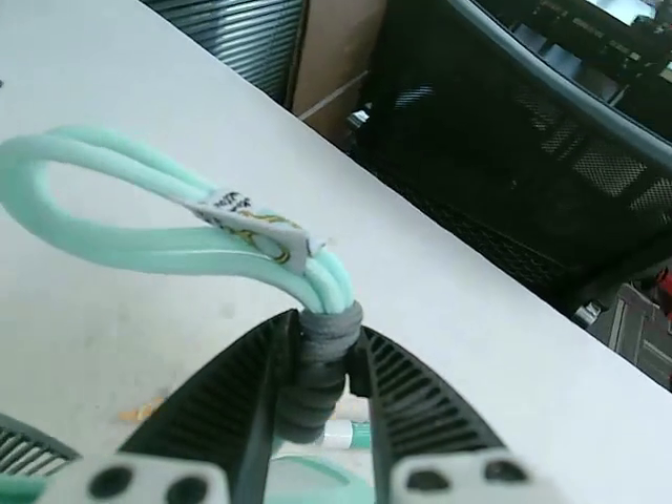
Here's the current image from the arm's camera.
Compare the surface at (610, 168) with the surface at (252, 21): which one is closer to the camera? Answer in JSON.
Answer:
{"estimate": "surface at (610, 168)"}
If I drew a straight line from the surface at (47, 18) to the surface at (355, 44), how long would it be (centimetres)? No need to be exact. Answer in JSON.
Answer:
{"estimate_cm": 113}
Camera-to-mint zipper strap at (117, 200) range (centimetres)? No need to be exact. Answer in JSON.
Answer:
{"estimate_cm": 42}
